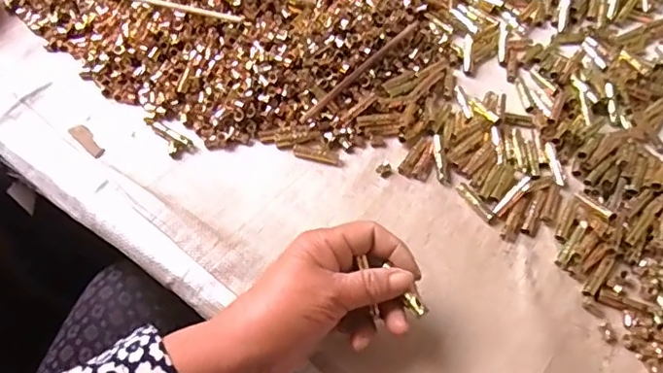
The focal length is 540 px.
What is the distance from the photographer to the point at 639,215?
439mm

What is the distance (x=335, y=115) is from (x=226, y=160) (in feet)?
0.345

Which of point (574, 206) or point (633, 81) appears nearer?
point (574, 206)

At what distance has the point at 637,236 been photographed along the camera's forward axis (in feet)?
1.408

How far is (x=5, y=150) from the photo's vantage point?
0.473 meters

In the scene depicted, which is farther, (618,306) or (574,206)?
(574,206)

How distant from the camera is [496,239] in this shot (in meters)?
0.433

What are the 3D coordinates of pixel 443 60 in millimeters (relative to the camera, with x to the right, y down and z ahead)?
(112, -126, 543)

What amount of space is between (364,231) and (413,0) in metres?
0.316

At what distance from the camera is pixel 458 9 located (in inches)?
23.53

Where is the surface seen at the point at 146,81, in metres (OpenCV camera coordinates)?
(-0.169, -0.096, 0.498)

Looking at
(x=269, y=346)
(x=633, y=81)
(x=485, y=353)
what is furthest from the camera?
(x=633, y=81)

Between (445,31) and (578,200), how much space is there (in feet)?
0.754

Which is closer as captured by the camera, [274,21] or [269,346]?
[269,346]

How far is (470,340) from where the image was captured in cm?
37.6

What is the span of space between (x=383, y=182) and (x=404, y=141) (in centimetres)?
4.5

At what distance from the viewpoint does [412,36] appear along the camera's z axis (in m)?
0.540

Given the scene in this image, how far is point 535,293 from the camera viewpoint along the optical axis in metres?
0.402

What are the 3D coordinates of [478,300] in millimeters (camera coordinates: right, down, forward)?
(107, 83, 396)

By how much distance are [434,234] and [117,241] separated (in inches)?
9.70

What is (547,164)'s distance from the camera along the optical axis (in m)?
0.470

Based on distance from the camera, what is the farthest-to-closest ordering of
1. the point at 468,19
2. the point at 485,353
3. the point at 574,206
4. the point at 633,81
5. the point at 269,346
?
the point at 468,19
the point at 633,81
the point at 574,206
the point at 485,353
the point at 269,346

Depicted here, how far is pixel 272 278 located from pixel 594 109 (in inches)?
14.28
